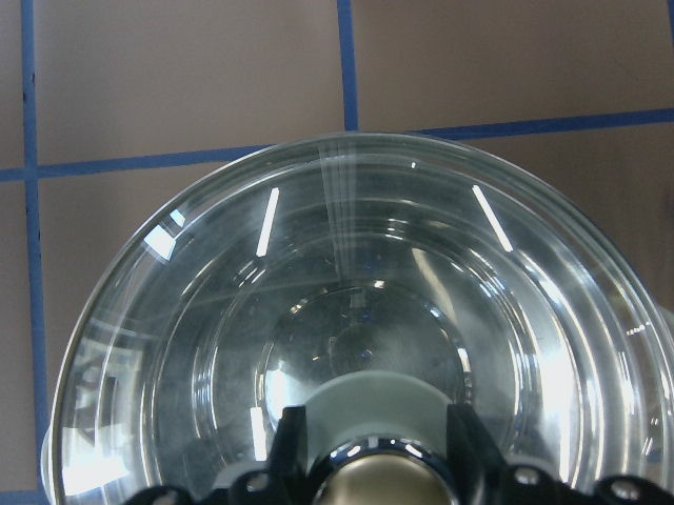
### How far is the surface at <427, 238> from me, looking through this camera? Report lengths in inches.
approximately 10.1in

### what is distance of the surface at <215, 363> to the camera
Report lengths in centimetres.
approximately 27.1cm

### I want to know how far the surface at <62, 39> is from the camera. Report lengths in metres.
approximately 0.370m

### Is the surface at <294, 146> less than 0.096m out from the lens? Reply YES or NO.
NO

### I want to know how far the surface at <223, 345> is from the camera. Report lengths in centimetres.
approximately 27.2cm

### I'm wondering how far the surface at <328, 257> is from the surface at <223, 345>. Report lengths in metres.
approximately 0.076m

